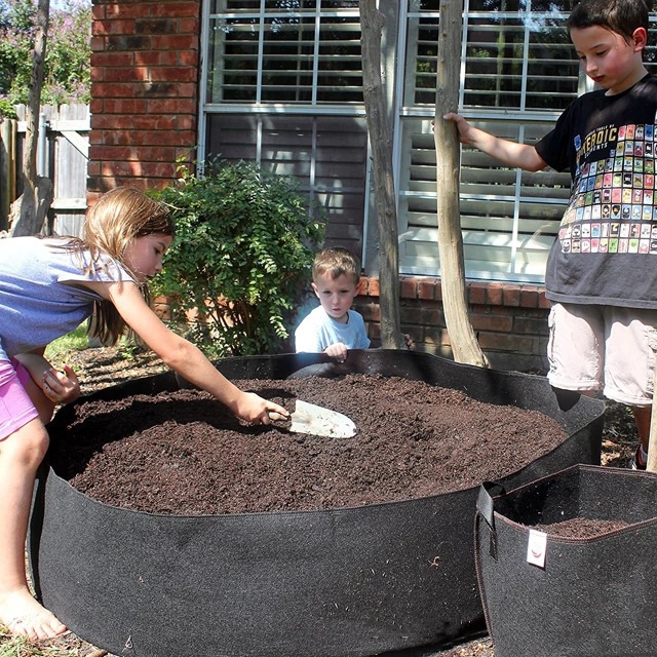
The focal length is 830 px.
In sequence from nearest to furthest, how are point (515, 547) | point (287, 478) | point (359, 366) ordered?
point (515, 547)
point (287, 478)
point (359, 366)

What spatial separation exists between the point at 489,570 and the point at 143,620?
2.83ft

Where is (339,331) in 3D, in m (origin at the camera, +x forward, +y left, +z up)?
(4.04, -0.05, -0.01)

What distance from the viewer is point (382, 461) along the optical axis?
8.46ft

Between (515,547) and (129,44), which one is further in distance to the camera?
(129,44)

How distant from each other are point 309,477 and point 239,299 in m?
2.66

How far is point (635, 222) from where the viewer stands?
9.14 feet

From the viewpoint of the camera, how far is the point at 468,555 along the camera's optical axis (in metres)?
2.19

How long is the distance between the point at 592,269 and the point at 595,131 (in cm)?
50

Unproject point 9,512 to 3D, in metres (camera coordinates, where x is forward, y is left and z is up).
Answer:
(2.35, 0.91, -0.53)

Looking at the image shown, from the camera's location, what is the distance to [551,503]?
2197 millimetres

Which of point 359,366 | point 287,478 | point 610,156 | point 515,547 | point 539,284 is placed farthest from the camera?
point 539,284

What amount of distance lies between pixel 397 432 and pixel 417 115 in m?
3.10

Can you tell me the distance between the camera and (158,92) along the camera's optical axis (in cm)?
574

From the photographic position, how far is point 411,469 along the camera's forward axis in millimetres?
2547

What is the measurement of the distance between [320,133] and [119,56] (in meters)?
1.55

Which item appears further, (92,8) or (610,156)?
(92,8)

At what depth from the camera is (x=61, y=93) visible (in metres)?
19.5

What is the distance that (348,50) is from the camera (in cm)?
550

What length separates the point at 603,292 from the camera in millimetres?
2818

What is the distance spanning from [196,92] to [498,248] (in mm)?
2316

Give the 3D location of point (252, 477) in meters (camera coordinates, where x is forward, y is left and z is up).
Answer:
(2.41, 0.22, -0.44)

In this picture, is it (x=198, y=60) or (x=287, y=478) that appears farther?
(x=198, y=60)
